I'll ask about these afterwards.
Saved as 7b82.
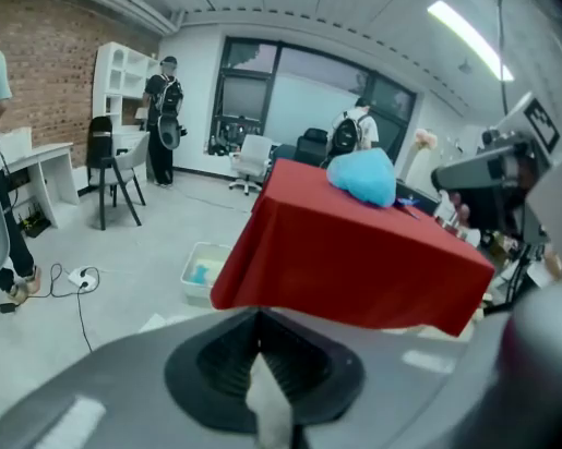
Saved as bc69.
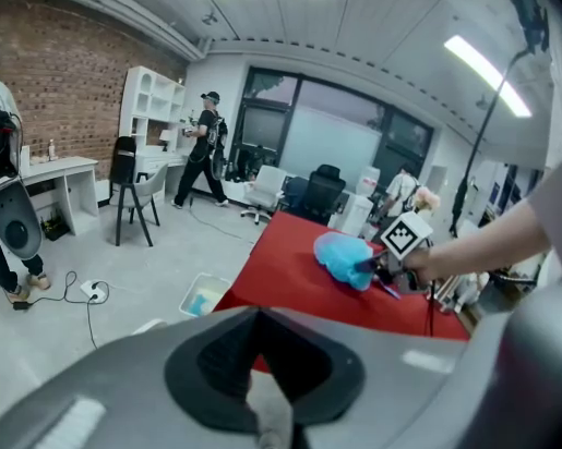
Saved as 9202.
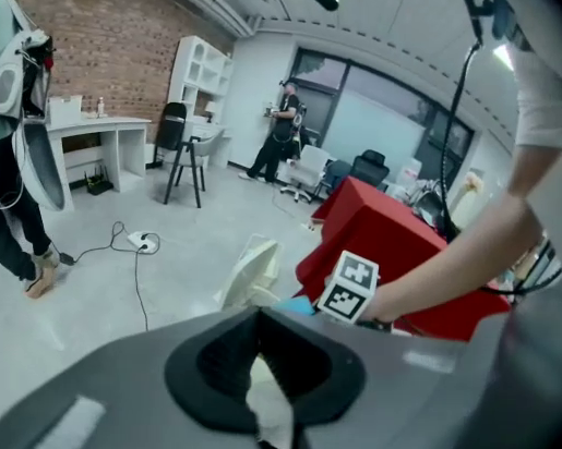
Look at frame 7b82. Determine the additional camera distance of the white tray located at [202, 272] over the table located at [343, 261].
about 655 mm
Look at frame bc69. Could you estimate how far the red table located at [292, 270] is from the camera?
about 431 mm
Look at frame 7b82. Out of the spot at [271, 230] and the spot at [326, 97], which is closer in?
the spot at [271, 230]
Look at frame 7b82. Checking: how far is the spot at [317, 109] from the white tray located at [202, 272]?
about 3086 mm
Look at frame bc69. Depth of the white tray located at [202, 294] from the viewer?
about 1052 mm
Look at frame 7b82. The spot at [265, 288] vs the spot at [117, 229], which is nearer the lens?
the spot at [265, 288]
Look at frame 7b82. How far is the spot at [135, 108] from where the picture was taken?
about 1674 mm
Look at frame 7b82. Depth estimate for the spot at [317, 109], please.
about 2592 mm
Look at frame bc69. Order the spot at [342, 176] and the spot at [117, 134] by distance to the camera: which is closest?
the spot at [117, 134]
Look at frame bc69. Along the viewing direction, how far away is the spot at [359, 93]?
about 2438 mm
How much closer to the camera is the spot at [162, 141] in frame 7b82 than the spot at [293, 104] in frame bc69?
1063 mm
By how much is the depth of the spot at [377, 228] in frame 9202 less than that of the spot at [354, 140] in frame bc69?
2373 mm
